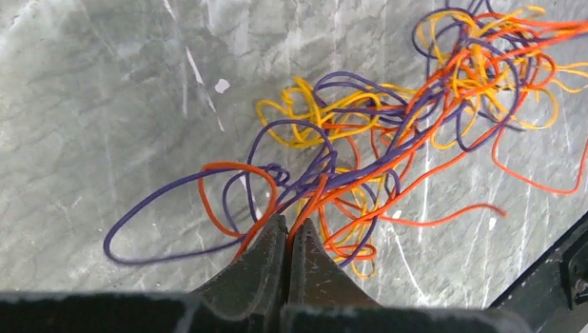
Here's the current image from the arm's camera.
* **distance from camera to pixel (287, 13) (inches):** 8.2
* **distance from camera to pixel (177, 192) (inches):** 7.7
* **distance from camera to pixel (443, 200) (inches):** 11.4
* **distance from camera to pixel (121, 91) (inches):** 7.0
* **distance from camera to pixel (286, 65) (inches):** 8.4
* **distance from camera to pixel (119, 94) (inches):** 7.0
